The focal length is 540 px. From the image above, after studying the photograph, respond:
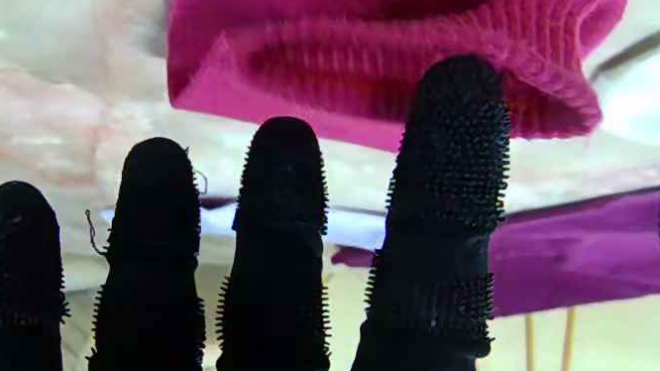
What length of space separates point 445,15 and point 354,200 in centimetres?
19.0

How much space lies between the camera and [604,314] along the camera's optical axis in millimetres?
738

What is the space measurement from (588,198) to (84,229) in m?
0.332

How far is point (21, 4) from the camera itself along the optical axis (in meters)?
0.134

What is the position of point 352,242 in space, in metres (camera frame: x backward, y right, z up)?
(-0.385, 0.014, -0.040)

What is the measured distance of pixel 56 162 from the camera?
24.6 centimetres

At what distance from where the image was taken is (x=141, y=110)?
0.196 metres

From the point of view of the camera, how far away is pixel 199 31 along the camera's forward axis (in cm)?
13.7

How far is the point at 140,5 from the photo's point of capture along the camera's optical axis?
5.44 inches

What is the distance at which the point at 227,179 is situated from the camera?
10.81 inches

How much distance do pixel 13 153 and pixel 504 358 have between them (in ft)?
2.041

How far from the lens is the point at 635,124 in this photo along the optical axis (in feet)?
0.703

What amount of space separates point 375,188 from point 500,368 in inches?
19.20

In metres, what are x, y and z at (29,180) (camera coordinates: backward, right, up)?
(-0.272, -0.161, 0.003)

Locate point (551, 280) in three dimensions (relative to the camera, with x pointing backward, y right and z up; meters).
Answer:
(-0.472, 0.179, -0.078)

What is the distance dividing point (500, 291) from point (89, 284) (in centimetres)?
38.1

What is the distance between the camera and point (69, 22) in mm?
143
